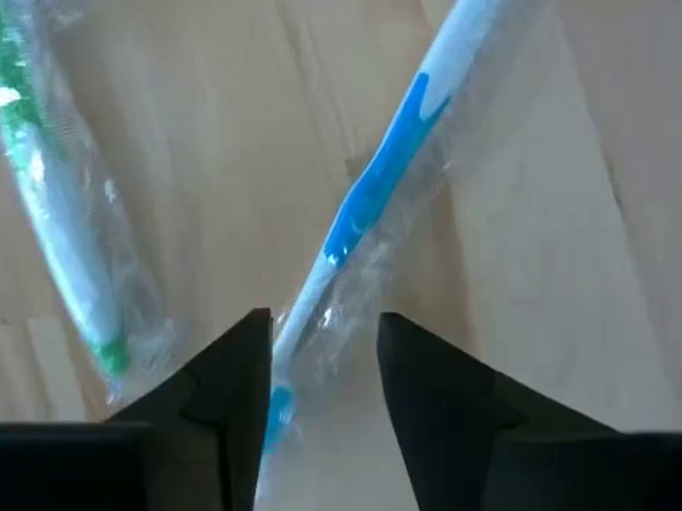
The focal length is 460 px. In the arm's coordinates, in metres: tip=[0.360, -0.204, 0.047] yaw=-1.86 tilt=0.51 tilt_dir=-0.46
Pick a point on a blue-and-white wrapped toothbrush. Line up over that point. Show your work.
Blue-and-white wrapped toothbrush: pixel (374, 213)
Where the gripper would land: (310, 338)
Error right in the image ≈ 0.018 m
Error up in the image ≈ 0.037 m
Image right, in the arm's axes = (cos(yaw), sin(yaw)) = (cos(-1.86), sin(-1.86)) = (-0.285, -0.958)
Image up, in the arm's axes = (-sin(yaw), cos(yaw)) = (0.958, -0.285)
Move = error right × image right + error up × image up = 0.018 × (-0.285, -0.958) + 0.037 × (0.958, -0.285) = (0.030, -0.028) m
New position = tip + move = (0.360, -0.204) + (0.030, -0.028) = (0.390, -0.232) m
Distance to move = √(0.030² + (-0.028)²) = 0.041 m
Lined up before the move (within 0.02 m)? 0.041 ≥ 0.02, so no
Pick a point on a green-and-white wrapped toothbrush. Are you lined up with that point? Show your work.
Green-and-white wrapped toothbrush: pixel (54, 213)
Where the gripper would land: (310, 338)
Error right in the image ≈ -0.072 m
Error up in the image ≈ 0.034 m
Image right, in the arm's axes = (cos(yaw), sin(yaw)) = (cos(-1.86), sin(-1.86)) = (-0.285, -0.958)
Image up, in the arm's axes = (-sin(yaw), cos(yaw)) = (0.958, -0.285)
Move = error right × image right + error up × image up = -0.072 × (-0.285, -0.958) + 0.034 × (0.958, -0.285) = (0.053, 0.059) m
New position = tip + move = (0.360, -0.204) + (0.053, 0.059) = (0.413, -0.145) m
Distance to move = √(0.053² + 0.059²) = 0.079 m
Lined up (within 0.02 m)? 0.079 ≥ 0.02, so no
